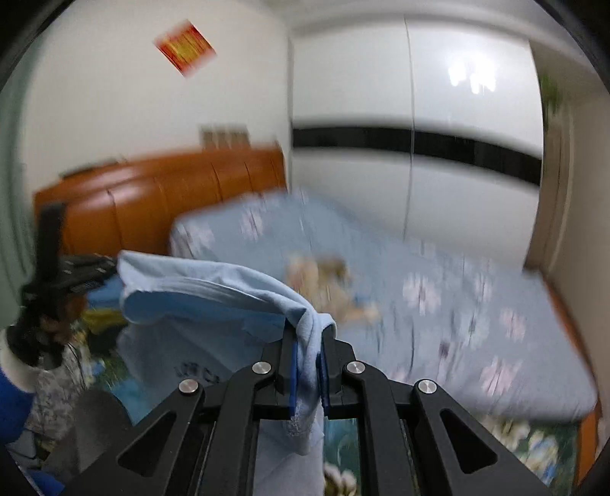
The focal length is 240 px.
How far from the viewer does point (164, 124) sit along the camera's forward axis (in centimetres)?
102.0

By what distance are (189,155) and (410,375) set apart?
1461 mm

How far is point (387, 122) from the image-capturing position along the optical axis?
4.791ft

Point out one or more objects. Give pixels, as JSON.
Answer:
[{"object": "T-shirt", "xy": [214, 304]}]

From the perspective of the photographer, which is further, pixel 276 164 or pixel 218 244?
pixel 276 164

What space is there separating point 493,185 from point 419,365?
145.7cm

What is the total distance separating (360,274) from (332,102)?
1480 millimetres

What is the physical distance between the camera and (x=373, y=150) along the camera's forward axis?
1611 mm

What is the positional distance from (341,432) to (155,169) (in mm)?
1352

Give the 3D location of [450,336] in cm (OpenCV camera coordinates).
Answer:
(49.3, 25.1, 65.5)

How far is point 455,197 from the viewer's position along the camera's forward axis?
139.4 cm

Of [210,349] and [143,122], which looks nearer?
[210,349]

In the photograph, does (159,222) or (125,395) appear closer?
(125,395)

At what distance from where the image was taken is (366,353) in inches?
24.97

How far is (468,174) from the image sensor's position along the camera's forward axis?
1276mm

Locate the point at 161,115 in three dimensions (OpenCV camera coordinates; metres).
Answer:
(-0.842, -0.862, 0.976)

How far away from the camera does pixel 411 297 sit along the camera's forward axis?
929 mm

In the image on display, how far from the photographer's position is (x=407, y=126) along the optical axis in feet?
4.556
